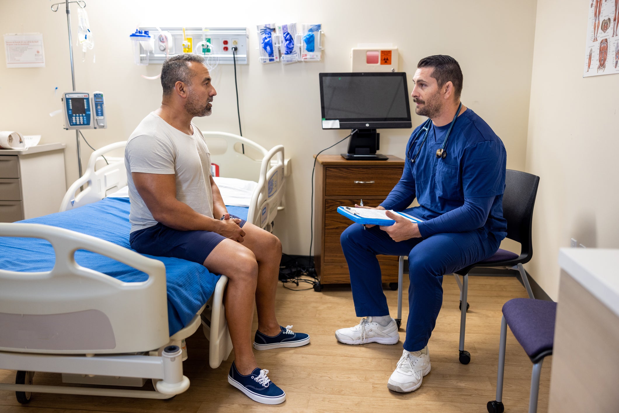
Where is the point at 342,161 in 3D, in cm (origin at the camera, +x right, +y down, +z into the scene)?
(19, -27, 271)

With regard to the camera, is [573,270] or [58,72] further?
[58,72]

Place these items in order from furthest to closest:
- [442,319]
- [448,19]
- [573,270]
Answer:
[448,19] → [442,319] → [573,270]

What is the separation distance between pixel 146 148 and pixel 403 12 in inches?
80.8

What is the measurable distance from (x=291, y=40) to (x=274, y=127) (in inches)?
22.8

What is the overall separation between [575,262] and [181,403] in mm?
1474

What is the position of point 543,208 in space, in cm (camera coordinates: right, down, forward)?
(138, 1, 271)

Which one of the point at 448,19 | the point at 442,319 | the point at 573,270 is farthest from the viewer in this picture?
the point at 448,19

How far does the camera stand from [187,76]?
187 centimetres

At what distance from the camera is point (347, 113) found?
113 inches

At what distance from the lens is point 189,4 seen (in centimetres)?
303

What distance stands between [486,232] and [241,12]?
2.13 meters

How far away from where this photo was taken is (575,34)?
7.59 ft

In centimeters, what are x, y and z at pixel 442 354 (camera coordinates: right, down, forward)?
(61, 68, 210)

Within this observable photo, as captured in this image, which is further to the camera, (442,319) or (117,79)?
(117,79)

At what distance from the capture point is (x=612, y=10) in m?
1.95

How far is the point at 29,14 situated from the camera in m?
3.10

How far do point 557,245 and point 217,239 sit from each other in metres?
1.85

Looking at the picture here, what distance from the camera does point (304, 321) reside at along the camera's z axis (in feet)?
7.98

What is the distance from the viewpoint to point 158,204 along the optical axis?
5.67 ft

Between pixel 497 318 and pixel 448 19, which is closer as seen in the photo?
pixel 497 318

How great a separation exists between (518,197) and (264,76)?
181cm

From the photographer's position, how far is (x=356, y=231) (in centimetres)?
213
